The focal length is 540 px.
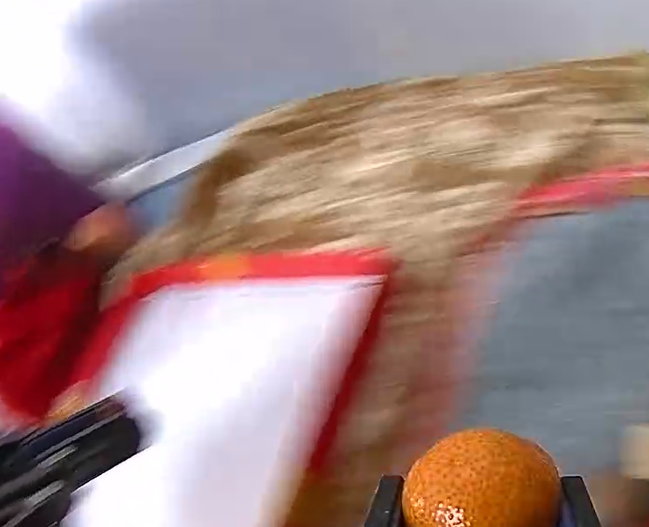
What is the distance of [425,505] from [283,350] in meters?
0.21

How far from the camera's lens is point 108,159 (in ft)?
2.62

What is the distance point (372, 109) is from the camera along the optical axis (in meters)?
0.41

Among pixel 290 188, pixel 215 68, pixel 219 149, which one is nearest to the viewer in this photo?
pixel 290 188

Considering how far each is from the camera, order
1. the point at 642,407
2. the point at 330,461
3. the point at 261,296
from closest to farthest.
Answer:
the point at 642,407 → the point at 330,461 → the point at 261,296

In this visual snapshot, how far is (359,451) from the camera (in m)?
0.23

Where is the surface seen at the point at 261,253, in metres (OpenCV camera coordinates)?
(-0.044, -0.008, 0.378)

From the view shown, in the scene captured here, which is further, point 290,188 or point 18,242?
point 18,242

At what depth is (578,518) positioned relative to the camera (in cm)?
7.9

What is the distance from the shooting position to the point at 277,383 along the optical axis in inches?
11.33

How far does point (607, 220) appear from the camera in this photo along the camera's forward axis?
20.9 cm

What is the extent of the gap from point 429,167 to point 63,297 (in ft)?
1.05

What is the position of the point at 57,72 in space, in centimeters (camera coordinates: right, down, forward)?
(-38.1, -26.7, 65.3)

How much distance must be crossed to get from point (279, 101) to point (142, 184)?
232 millimetres

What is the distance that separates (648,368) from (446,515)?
0.428 feet

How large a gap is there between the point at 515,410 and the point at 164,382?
0.25 meters

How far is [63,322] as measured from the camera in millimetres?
419

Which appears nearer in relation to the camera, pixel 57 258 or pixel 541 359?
pixel 541 359

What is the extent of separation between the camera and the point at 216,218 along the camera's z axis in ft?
1.46

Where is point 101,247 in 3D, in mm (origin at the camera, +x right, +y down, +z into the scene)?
(-224, -23, 510)

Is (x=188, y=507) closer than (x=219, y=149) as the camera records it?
Yes

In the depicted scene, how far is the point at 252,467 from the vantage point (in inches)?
10.29

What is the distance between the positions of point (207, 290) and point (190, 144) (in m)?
0.33
